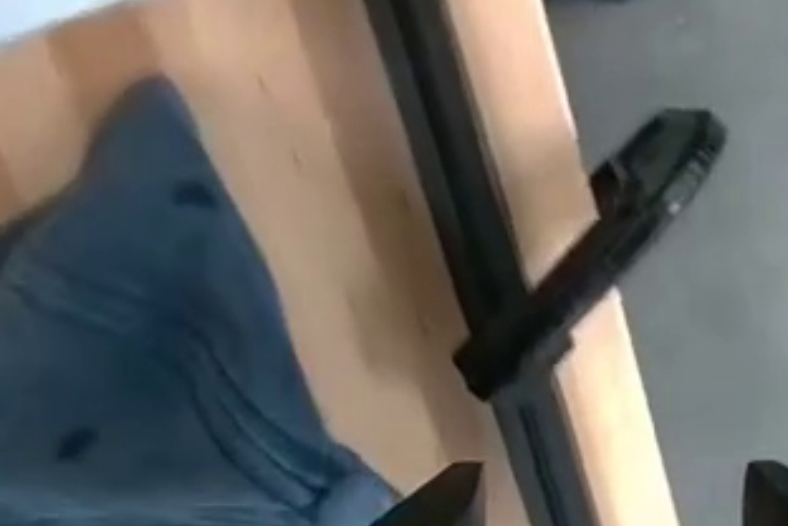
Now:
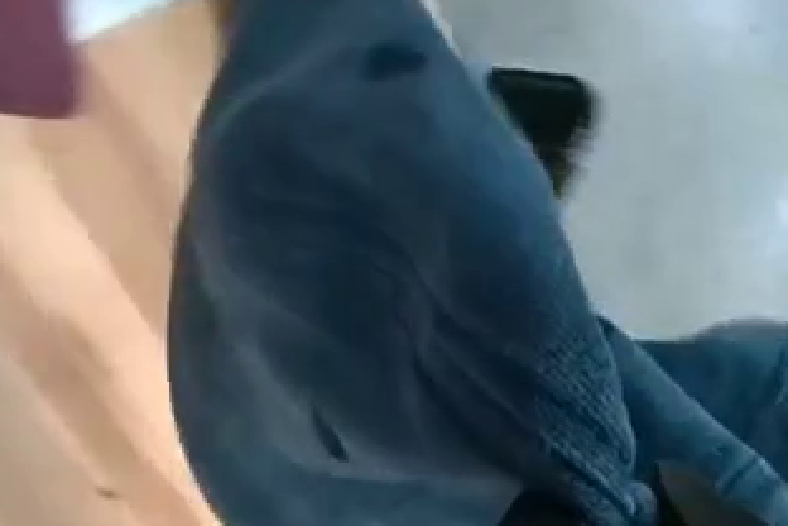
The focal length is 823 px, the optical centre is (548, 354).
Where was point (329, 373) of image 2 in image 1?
moved
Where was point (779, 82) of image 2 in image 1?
out of view
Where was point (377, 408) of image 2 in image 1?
moved
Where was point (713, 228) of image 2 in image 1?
out of view
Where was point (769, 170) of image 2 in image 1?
out of view
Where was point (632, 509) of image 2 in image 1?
on the gripper
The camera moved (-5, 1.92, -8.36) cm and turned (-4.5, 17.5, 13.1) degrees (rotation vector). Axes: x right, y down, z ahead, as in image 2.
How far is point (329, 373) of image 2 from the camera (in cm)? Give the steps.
Match in image 1: it moved, so can't triangulate
Depth by eye ≈ 13.6 cm
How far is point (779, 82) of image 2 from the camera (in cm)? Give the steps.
Match in image 1: out of view, so can't triangulate
Depth by eye ≈ 128.2 cm
